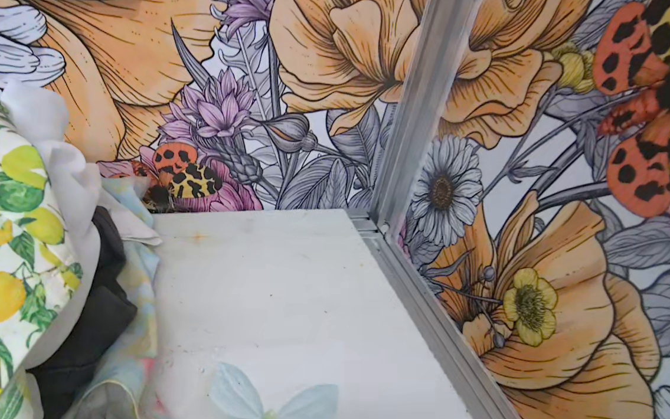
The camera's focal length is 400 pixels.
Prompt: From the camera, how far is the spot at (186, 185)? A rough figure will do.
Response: roughly 20 inches

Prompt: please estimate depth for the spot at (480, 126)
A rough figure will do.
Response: roughly 18 inches

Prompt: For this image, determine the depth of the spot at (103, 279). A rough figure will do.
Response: roughly 12 inches

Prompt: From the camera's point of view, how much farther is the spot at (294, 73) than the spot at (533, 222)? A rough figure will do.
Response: roughly 3 inches

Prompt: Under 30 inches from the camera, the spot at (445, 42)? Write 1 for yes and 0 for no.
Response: 1

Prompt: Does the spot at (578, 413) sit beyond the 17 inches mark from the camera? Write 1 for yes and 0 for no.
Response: 0

